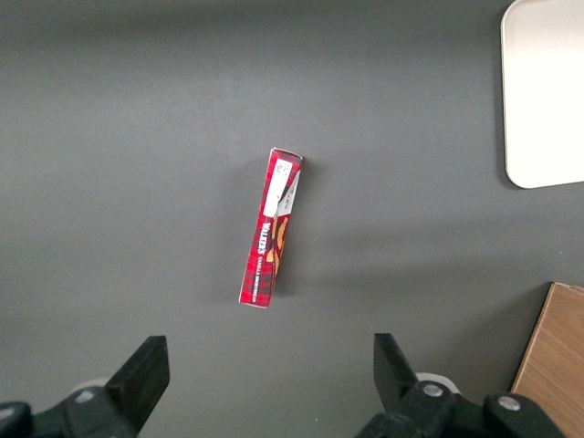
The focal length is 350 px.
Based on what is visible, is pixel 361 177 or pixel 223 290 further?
pixel 223 290

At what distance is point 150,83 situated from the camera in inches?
20.68

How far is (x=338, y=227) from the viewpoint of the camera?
55.8cm

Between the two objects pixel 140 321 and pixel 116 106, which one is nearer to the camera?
pixel 116 106

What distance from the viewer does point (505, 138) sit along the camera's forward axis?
1.704 feet

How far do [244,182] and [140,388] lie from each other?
17.51 inches

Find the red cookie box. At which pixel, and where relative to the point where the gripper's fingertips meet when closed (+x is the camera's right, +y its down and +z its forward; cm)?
(272,228), offset (-1.9, -4.6, 33.9)

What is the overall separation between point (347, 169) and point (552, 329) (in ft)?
1.306

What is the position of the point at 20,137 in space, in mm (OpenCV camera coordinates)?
(-425, -134, 546)

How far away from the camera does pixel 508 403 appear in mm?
93

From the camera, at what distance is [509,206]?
0.541m

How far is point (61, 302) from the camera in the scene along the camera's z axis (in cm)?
59.8

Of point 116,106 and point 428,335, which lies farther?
point 428,335

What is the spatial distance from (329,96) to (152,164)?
0.951ft

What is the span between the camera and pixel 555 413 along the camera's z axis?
505mm

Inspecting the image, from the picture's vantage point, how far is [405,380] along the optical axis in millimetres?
112

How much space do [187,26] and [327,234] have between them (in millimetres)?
369

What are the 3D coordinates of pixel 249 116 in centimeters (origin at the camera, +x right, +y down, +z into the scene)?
(-6.7, -16.1, 53.0)
